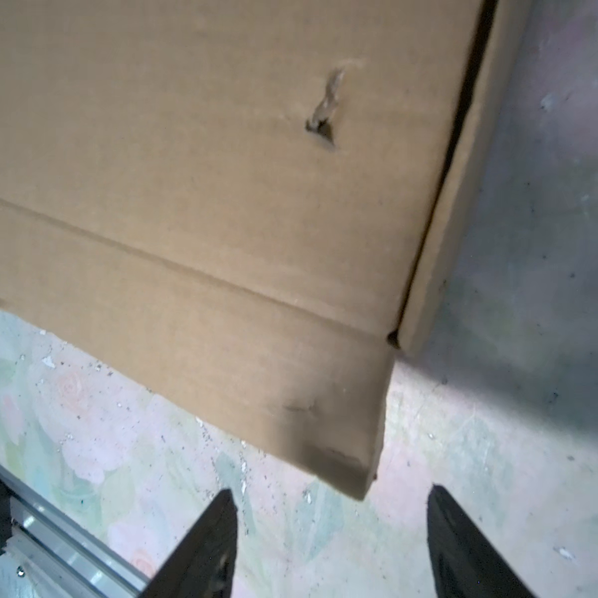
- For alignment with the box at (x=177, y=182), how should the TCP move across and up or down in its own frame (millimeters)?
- Left 45 mm and up 75 mm
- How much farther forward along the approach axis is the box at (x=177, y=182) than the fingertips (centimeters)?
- 4.3 cm
